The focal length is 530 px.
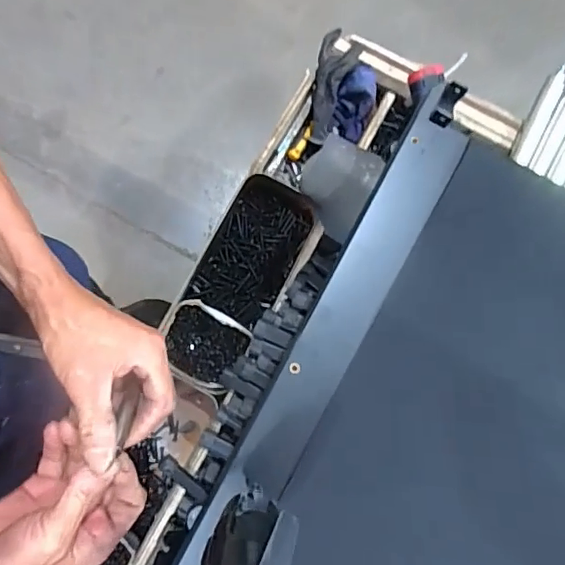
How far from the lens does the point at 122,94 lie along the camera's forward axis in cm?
147.1

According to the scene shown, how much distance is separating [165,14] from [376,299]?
140.6 cm

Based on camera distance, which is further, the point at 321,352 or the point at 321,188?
the point at 321,188

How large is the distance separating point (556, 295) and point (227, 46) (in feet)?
4.524

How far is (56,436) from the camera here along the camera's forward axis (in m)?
0.388

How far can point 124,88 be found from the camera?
1.475 meters

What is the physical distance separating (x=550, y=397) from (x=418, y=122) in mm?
298

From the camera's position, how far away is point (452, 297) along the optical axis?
0.543 metres

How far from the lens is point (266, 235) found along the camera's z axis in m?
0.816

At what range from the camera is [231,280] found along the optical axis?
795mm

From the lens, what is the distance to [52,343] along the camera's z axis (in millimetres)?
377

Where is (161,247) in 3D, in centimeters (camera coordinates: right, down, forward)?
(-33.3, -9.6, 142.7)

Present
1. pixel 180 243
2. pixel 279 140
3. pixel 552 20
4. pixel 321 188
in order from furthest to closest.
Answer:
pixel 552 20, pixel 180 243, pixel 279 140, pixel 321 188

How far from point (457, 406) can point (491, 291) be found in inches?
4.70

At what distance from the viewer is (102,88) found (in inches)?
57.47

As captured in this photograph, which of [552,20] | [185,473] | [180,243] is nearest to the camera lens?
[185,473]

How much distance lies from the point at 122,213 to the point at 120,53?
0.494 metres

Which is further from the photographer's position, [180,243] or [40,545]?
[180,243]

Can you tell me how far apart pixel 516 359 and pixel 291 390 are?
22.2 centimetres

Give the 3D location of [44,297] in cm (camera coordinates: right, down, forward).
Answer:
(-17.3, 1.1, 37.6)

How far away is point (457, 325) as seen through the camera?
0.545 metres

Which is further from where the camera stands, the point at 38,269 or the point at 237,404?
the point at 237,404

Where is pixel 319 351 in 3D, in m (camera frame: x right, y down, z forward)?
(0.033, 0.063, 0.500)
